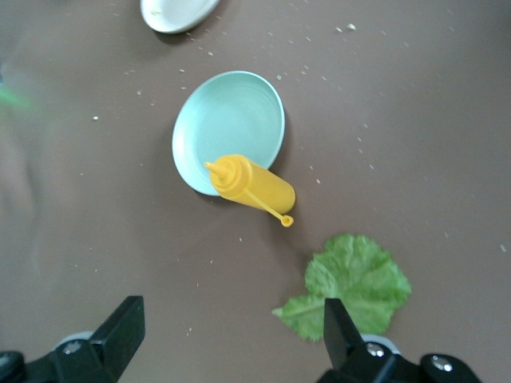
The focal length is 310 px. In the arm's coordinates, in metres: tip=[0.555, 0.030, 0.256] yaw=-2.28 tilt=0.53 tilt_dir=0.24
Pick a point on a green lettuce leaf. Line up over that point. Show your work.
Green lettuce leaf: pixel (354, 283)
Going straight down, the gripper lands at: (333, 272)
Error right in the picture ≈ 0.025 m
Error up in the picture ≈ -0.013 m
Picture right, in the arm's axes = (cos(yaw), sin(yaw)) = (cos(-2.28), sin(-2.28)) = (-0.651, -0.759)
Picture up, in the arm's axes = (-sin(yaw), cos(yaw)) = (0.759, -0.651)
Move = error right · picture right + error up · picture up = 0.025 · (-0.651, -0.759) + (-0.013) · (0.759, -0.651) = (-0.026, -0.011) m
Target = tip + move = (0.555, 0.030) + (-0.026, -0.011) = (0.529, 0.019) m
Distance to move = √((-0.026)² + (-0.011)²) = 0.028 m
Lined up before the move (within 0.02 m)? 0.028 ≥ 0.02, so no
